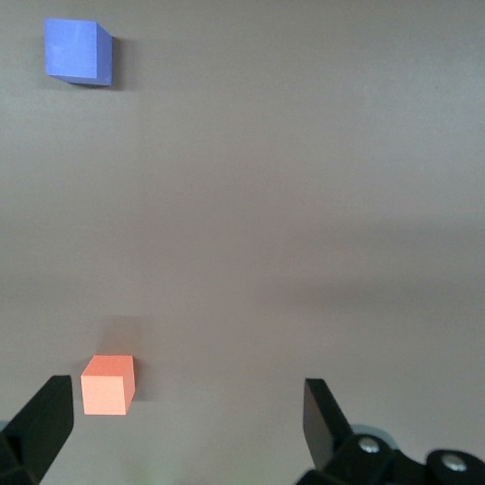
1. Pulling the blue block at [76, 45] toward the side edge of the photo it's farthest from: left or right?
right
2. If the camera pans right, will the orange block at [108, 375] drift toward the middle of the frame?
no
3. Measured horizontally, which side edge of the photo is a shorter distance from the orange block at [108, 375]: left or right?
left
